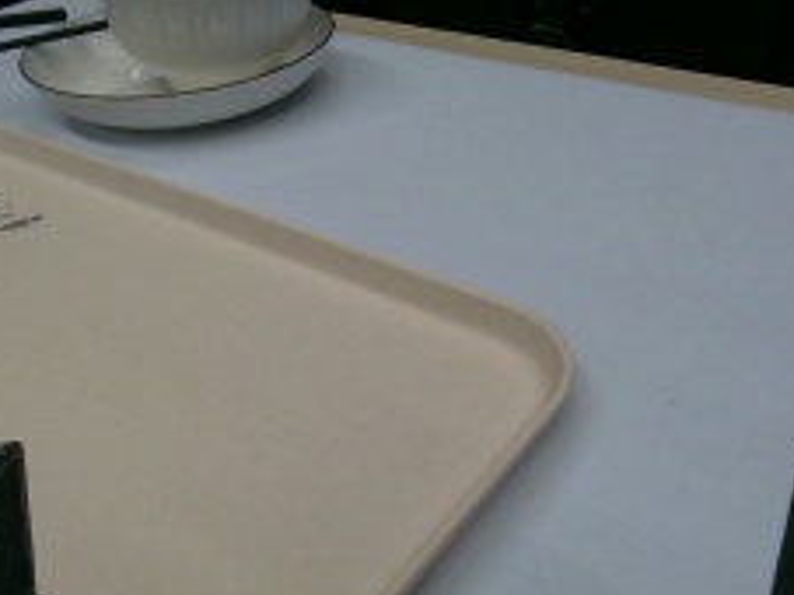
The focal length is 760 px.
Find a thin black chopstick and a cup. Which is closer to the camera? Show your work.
Thin black chopstick: pixel (82, 29), depth ≈ 44.5 cm
Cup: pixel (208, 36), depth ≈ 39.0 cm
Compare the depths: 39.0 < 44.5
Closer: cup
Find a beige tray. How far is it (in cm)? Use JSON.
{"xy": [278, 400], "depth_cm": 24.2}
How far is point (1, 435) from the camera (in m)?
0.240
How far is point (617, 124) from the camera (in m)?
0.375
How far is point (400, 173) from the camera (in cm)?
35.3
